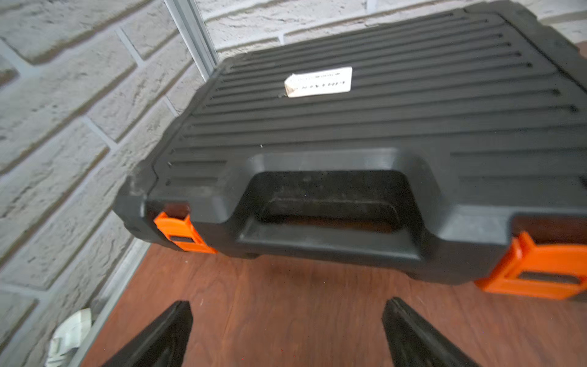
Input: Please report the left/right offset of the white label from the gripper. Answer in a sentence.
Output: I need to move sideways to line up with the white label, and the move is 3.5 centimetres right.
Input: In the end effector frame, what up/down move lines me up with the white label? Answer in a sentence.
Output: The TCP, moving up or down in the tool frame to center on the white label, needs to go 8.3 centimetres up.
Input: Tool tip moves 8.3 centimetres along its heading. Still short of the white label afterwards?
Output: yep
